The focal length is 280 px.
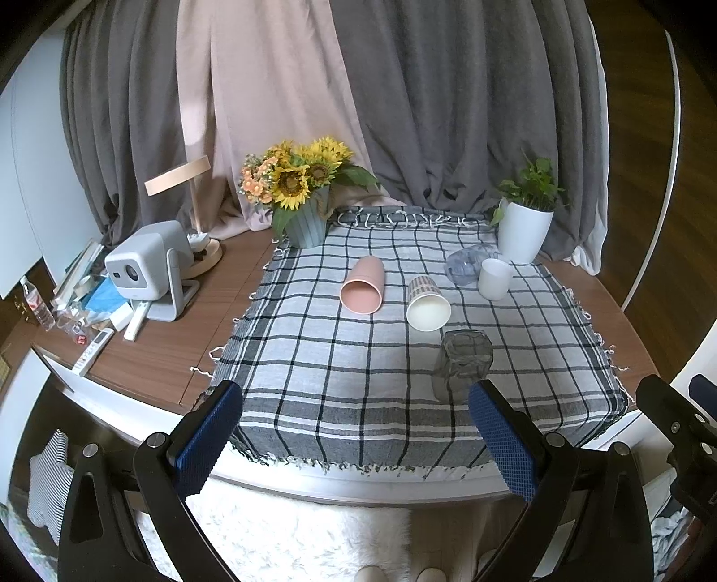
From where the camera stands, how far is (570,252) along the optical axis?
590 millimetres

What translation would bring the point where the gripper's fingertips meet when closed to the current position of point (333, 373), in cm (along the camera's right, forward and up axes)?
(-3.2, 27.2, -7.0)

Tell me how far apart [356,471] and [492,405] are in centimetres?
44.7

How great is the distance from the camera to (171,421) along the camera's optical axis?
1.267ft

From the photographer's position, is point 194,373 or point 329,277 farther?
point 329,277

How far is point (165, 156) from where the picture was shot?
2.072ft

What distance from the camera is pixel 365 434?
327mm

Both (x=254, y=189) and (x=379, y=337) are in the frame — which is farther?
(x=254, y=189)

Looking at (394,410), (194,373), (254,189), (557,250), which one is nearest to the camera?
(394,410)

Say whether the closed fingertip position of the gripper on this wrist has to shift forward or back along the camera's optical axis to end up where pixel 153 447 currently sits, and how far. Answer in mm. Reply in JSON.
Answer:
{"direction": "back", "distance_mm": 73}

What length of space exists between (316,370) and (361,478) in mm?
262

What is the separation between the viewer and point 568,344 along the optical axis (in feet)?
1.313

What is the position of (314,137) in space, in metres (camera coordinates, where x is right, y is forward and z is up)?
(-0.109, 0.635, 0.447)

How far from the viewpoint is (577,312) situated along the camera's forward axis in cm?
45.7

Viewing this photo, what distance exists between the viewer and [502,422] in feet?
0.255

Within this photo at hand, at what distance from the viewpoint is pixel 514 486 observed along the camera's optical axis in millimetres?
61

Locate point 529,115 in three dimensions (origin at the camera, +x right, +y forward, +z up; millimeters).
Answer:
(437, 462, 473)

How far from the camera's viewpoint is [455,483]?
0.463 m

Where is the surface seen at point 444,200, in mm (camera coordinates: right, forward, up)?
(261, 734, 300)

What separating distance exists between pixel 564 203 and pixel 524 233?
18.7cm

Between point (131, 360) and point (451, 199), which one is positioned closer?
point (131, 360)

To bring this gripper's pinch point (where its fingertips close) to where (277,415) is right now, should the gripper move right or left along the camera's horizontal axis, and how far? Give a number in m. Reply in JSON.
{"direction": "left", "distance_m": 0.108}

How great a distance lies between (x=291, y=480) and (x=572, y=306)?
73.6cm

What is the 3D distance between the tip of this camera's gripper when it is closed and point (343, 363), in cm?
29.2

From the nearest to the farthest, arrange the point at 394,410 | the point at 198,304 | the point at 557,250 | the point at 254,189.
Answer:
the point at 394,410
the point at 254,189
the point at 198,304
the point at 557,250

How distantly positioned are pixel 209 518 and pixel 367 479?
32.25 inches

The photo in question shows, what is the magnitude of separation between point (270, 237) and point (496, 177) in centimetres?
69.5
